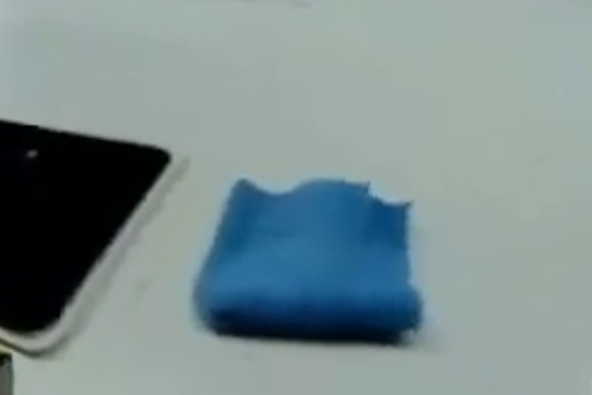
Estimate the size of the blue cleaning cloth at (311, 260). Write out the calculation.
True size ≈ 9.8 cm
Opposite edges: (205, 260), (407, 260)
Size in pixels = 407 − 205 = 202 px
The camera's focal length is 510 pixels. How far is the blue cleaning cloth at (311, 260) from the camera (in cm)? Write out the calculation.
Distance from the camera = focal length × true size ÷ size in pixels = 510 × 9.8 ÷ 202 = 24.7 cm
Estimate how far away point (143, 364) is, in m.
0.198
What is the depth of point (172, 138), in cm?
34.6
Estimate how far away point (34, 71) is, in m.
0.447
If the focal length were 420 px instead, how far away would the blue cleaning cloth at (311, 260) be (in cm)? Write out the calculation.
Distance from the camera = focal length × true size ÷ size in pixels = 420 × 9.8 ÷ 202 = 20.4 cm
